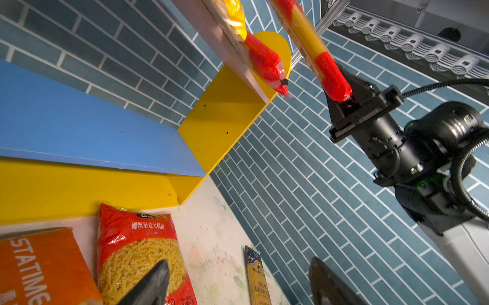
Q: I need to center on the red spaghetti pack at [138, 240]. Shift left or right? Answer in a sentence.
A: From the hand's current position, the red spaghetti pack at [138, 240] is to the left.
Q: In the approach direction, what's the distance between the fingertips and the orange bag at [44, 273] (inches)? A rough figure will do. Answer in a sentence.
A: Along the gripper's pointing direction, the orange bag at [44, 273] lies ahead of the fingertips by 3 in.
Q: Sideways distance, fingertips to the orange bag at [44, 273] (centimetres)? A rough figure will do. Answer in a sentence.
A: Lining my fingers up with the orange bag at [44, 273] takes a sideways move of 23 cm left.
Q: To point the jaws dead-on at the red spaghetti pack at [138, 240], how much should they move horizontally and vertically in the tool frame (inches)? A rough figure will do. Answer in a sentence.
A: To line the gripper up with the red spaghetti pack at [138, 240] in its own frame, it should move 8 in left and 7 in down.
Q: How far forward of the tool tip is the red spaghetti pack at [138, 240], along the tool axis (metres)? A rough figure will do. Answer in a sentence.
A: The forward distance from the fingertips along the approach axis to the red spaghetti pack at [138, 240] is 0.18 m.
